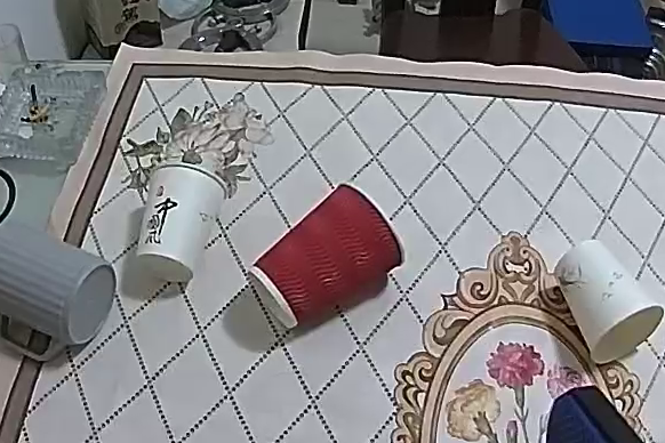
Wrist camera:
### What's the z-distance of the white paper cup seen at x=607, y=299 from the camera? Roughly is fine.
The camera is 20 in from the white paper cup seen at x=607, y=299.

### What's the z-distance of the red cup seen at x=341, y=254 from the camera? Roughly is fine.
The camera is 22 in from the red cup seen at x=341, y=254.

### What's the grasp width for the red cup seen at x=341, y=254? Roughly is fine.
3 in wide.

